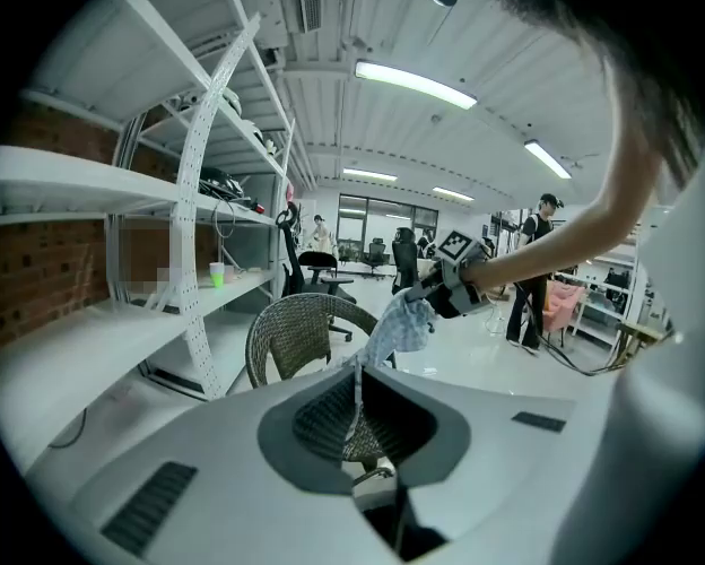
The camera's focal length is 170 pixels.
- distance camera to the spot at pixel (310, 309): 64 cm
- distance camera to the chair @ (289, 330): 55 cm
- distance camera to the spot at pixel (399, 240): 186 cm
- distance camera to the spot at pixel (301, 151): 249 cm
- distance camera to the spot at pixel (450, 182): 351 cm
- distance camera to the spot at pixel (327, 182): 454 cm
